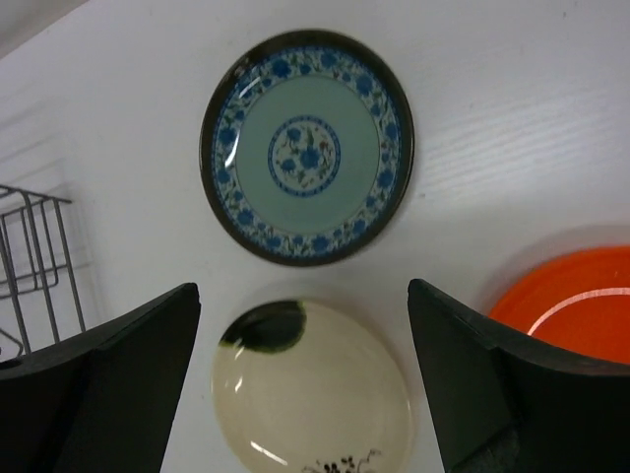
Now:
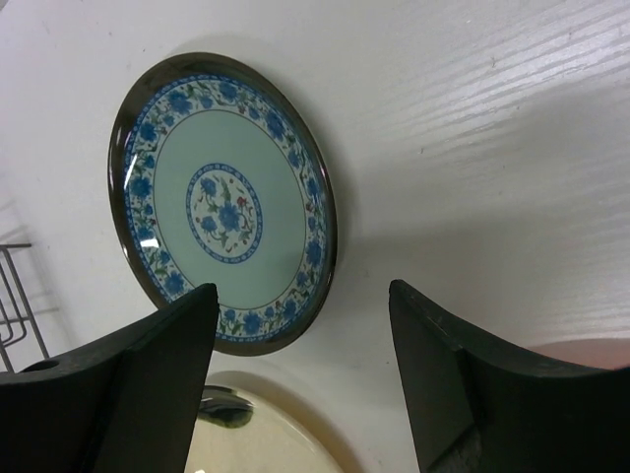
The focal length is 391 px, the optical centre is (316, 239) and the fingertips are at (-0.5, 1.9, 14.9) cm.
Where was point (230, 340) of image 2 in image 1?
[300, 258]
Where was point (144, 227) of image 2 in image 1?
[223, 169]
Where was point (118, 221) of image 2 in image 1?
[202, 161]
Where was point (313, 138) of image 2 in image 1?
[402, 90]
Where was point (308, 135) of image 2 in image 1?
[398, 89]
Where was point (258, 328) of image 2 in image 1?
[326, 246]
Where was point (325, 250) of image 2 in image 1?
[398, 174]
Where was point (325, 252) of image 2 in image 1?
[397, 175]
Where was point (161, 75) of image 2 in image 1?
[274, 45]
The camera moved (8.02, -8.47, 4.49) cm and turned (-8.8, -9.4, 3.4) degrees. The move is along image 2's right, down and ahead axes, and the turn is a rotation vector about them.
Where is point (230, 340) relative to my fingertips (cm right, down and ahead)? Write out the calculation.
Match in image 1: (300, 258)
Lens distortion: small
Without the rotation = (300, 258) rotated by (8.8, 9.4, -3.4) degrees = (364, 197)
Shift in y = 197 - 340 = -143 px
Pixels from centre = 197 - 239 = -42 px
Depth = (focal length * move down - pixels from centre * move ahead) / shift = (391 * (-8.47) - (-42) * 4.49) / (-143) = (-3311.77 - (-188.58)) / (-143) = -3123.19 / (-143) = 21.8 cm
Right of the camera = (x - centre x) * depth / focal length = (230 - 316) * 21.8 / 391 = -4.8 cm
Down from the camera = (y - centre y) * depth / focal length = (340 - 239) * 21.8 / 391 = 5.6 cm
Offset = (right, down, depth) - fingertips = (-4.8, 5.6, 21.8) - (-0.5, 1.9, 14.9) = (-4.3, 3.7, 6.9) cm
Is that point where the fingertips would close? no
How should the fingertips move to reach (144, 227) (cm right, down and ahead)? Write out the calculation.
Match in image 1: (223, 169)
Lens distortion: small
Without the rotation = (223, 169) rotated by (8.8, 9.4, -3.4) degrees = (281, 111)
Shift in x = 281 - 144 = 137 px
Pixels from centre = 281 - 316 = -35 px
Depth = (focal length * move right - pixels from centre * move ahead) / shift = (391 * 8.02 - (-35) * 4.49) / 137 = (3135.82 - (-157.15)) / 137 = 3292.97 / 137 = 24.0 cm
Right of the camera = (x - centre x) * depth / focal length = (144 - 316) * 24.0 / 391 = -10.6 cm
Down from the camera = (y - centre y) * depth / focal length = (227 - 239) * 24.0 / 391 = -0.7 cm
Offset = (right, down, depth) - fingertips = (-10.6, -0.7, 24.0) - (-0.5, 1.9, 14.9) = (-10.1, -2.6, 9.1) cm
Is that point where the fingertips would close? no
